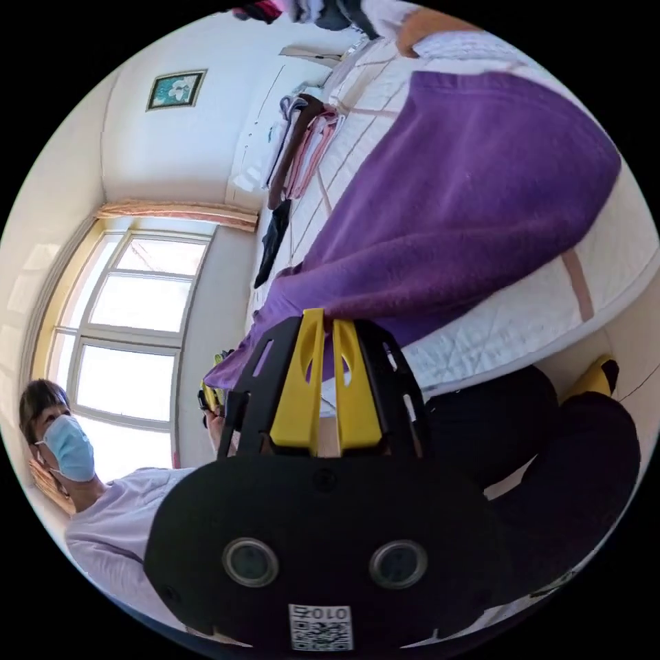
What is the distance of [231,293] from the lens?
158.7 centimetres

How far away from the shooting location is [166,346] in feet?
4.30

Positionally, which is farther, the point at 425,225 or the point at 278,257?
the point at 278,257

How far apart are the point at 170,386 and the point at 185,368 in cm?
25.1

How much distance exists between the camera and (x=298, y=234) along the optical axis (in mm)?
415

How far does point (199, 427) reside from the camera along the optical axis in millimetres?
1097

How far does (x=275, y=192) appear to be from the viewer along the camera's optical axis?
42.6 cm

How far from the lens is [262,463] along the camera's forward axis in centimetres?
4.8

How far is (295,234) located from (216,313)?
1.33 meters

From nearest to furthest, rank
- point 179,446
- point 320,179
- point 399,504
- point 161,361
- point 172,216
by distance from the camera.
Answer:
point 399,504 → point 320,179 → point 179,446 → point 161,361 → point 172,216

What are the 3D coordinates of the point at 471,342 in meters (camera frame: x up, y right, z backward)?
(-0.004, 0.111, -0.126)

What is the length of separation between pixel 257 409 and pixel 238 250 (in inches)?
84.98

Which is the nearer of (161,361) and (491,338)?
(491,338)

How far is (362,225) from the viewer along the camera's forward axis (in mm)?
171

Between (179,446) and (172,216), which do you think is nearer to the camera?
(179,446)

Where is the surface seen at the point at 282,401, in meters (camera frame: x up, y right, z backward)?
(-0.025, -0.018, -0.072)

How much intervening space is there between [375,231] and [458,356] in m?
0.13

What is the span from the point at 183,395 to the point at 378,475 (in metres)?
1.57

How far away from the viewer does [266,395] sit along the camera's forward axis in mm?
73

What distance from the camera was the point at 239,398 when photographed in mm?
72

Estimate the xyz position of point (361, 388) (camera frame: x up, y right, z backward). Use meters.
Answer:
(-0.021, 0.013, -0.077)

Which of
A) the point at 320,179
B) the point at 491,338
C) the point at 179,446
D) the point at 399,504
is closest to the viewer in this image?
the point at 399,504
